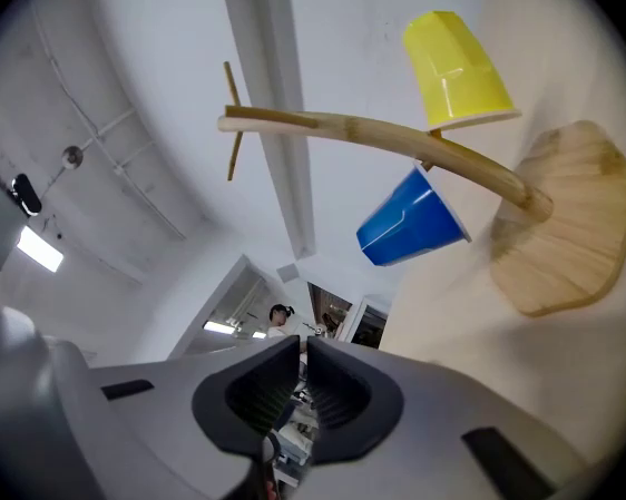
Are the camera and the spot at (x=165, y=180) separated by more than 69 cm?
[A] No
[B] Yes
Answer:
B
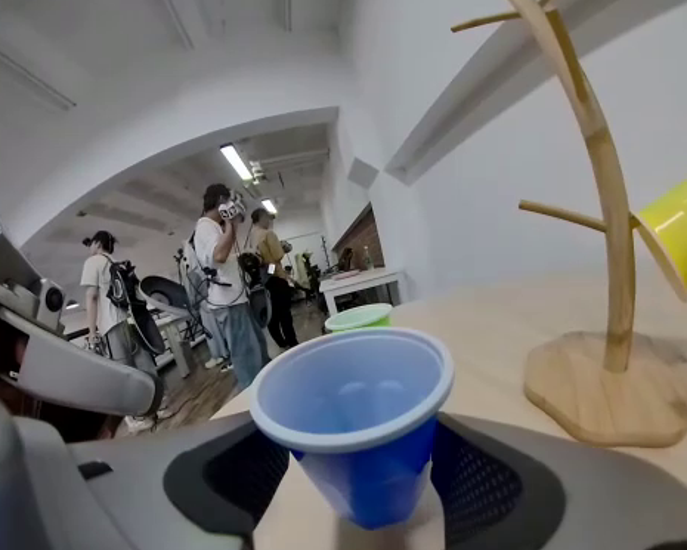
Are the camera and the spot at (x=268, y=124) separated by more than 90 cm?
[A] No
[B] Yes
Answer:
B
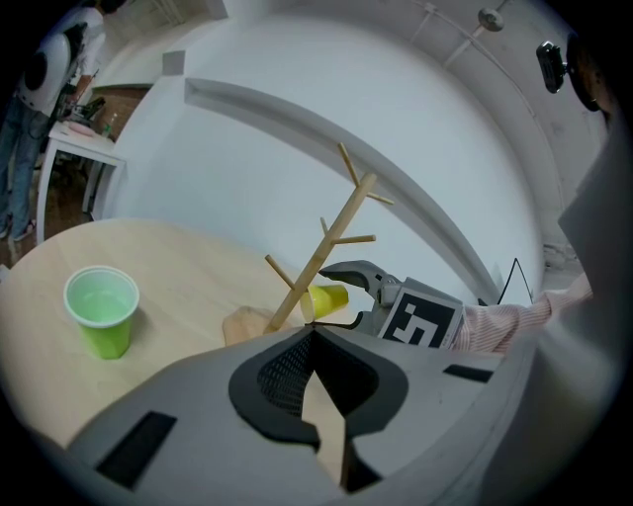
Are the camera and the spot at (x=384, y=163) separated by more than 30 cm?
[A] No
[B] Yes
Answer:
B
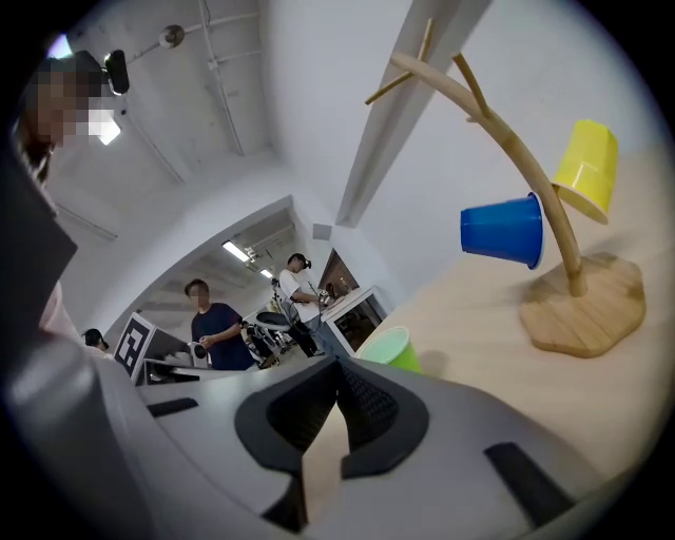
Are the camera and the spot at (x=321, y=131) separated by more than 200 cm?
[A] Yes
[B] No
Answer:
B
